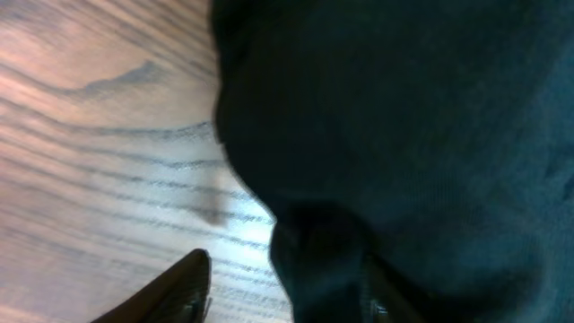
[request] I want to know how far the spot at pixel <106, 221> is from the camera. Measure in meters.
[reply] 0.107 m
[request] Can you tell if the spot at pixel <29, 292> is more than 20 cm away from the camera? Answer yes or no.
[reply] no
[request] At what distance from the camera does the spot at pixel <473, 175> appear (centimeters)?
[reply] 9.8 cm
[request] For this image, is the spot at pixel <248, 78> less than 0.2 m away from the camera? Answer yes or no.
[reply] yes
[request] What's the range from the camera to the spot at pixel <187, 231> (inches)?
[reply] 4.3 in
